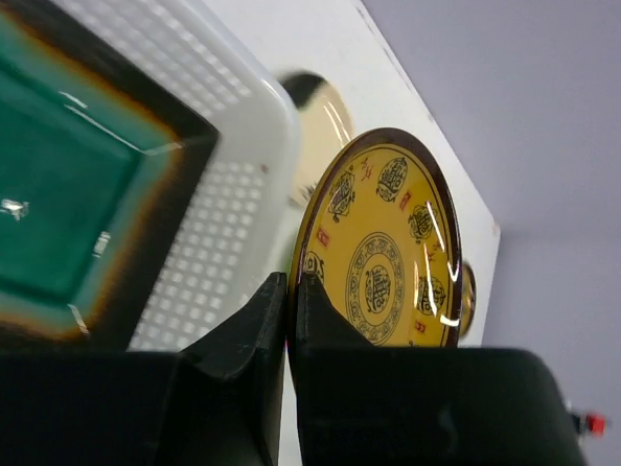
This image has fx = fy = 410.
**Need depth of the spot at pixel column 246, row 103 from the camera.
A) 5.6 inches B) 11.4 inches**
B) 11.4 inches

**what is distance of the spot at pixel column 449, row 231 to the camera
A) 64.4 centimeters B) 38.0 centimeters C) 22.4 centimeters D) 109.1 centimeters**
C) 22.4 centimeters

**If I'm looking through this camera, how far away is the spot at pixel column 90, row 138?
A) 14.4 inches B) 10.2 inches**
B) 10.2 inches

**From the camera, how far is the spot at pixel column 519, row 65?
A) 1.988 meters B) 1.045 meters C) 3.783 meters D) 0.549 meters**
D) 0.549 meters

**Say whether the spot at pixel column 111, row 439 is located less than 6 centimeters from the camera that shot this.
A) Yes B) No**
A) Yes

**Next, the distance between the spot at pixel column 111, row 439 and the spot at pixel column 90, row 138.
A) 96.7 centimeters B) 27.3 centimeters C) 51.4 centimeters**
B) 27.3 centimeters

